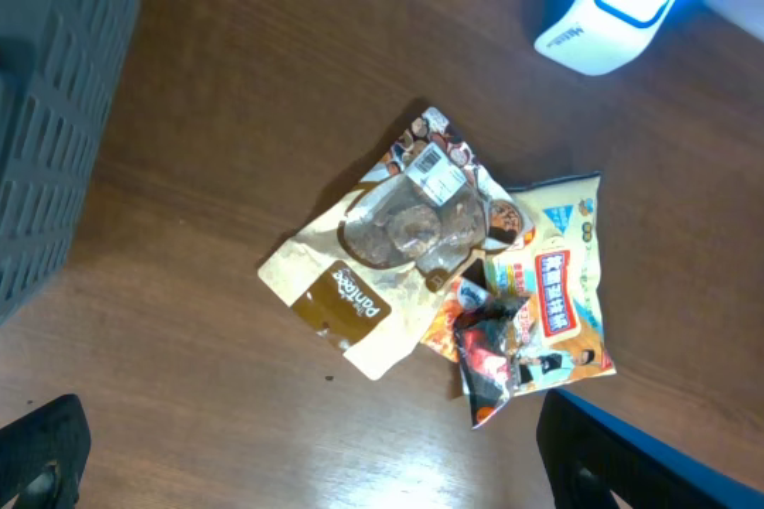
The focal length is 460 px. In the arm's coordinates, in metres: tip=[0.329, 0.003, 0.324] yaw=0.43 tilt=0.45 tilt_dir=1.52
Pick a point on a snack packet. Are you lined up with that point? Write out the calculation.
Snack packet: pixel (361, 270)
Where the gripper would land: (238, 269)
Offset right in the picture: about 0.108 m
Offset up in the picture: about 0.000 m
Picture right, in the arm's axes = (cos(yaw), sin(yaw)) = (cos(0.43), sin(0.43)) = (0.909, 0.417)
Picture up, in the arm's axes = (-sin(yaw), cos(yaw)) = (-0.417, 0.909)
Move = offset right * picture right + offset up * picture up = 0.108 * (0.909, 0.417) + 0.000 * (-0.417, 0.909) = (0.098, 0.045) m
Target = tip + move = (0.329, 0.003) + (0.098, 0.045) = (0.427, 0.048) m
Distance to move = sqrt(0.098^2 + 0.045^2) = 0.108 m
Lined up (within 0.02 m)? 0.108 >= 0.02, so no
